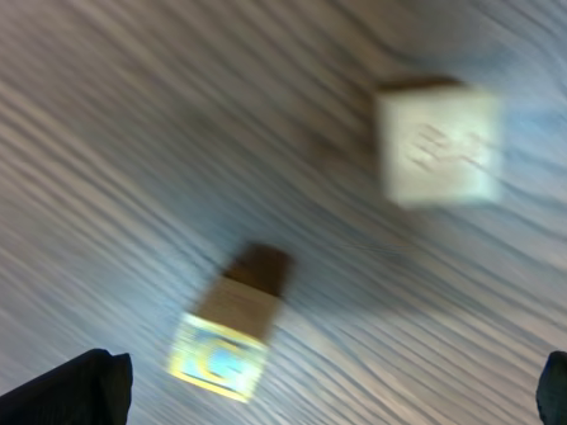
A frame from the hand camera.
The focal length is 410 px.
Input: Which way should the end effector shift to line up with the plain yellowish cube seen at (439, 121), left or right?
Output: right
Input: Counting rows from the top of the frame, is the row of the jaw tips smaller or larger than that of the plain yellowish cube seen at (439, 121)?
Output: larger
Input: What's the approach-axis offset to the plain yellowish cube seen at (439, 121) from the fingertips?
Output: 1.7 in
